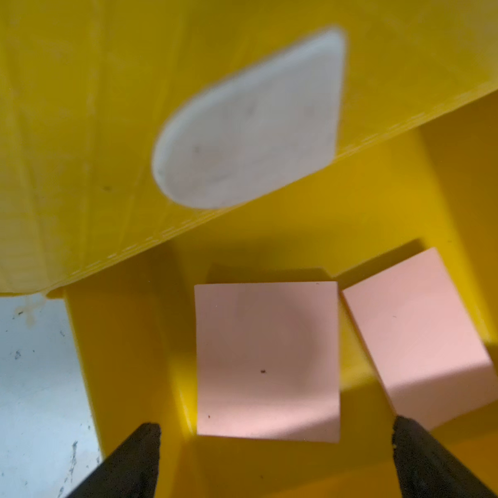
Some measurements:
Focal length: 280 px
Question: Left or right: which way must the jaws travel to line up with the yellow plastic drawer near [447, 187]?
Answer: right

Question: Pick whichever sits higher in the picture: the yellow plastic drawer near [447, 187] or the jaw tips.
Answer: the yellow plastic drawer near [447, 187]

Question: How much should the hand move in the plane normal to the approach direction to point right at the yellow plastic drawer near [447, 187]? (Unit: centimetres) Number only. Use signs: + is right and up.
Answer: (9.1, 5.6)

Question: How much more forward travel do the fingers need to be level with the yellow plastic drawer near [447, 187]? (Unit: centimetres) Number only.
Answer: 8.7

